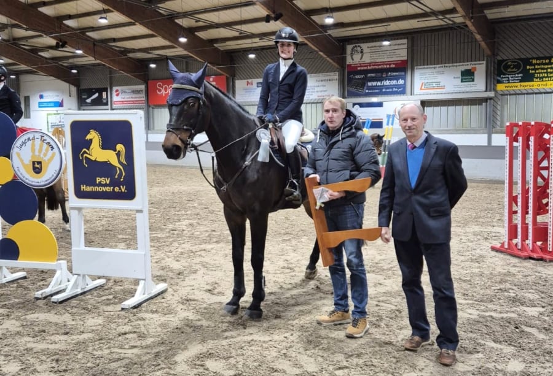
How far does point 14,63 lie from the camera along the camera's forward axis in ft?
80.7

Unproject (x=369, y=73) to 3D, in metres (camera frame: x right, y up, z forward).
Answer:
(3.46, 4.27, 16.97)

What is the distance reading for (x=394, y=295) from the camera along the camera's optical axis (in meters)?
4.05

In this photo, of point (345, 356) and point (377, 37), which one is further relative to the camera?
point (377, 37)

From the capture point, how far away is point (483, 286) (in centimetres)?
425

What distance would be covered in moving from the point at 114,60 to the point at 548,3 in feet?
56.1

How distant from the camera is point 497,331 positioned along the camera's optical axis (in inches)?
127

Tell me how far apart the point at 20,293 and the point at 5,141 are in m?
1.44

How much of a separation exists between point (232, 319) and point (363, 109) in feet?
48.2

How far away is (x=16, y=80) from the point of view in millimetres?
26172

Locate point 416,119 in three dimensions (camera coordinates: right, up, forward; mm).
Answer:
(819, 398, 2660)

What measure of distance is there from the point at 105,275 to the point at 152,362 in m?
1.51

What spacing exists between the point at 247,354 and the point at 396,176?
4.81ft

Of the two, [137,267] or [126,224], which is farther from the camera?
[126,224]

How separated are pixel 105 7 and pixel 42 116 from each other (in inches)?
491

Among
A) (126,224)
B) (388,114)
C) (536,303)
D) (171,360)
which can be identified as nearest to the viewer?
(171,360)

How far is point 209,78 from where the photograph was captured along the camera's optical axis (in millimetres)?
20125

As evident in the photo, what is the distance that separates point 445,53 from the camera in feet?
51.3

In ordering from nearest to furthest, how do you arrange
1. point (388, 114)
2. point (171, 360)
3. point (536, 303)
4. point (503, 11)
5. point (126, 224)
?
point (171, 360) → point (536, 303) → point (126, 224) → point (503, 11) → point (388, 114)

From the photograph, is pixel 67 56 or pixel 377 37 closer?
pixel 377 37

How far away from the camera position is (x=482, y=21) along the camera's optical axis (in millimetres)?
13688

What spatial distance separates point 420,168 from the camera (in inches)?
105

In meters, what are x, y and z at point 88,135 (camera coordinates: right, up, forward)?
(-1.64, 0.46, 3.97)
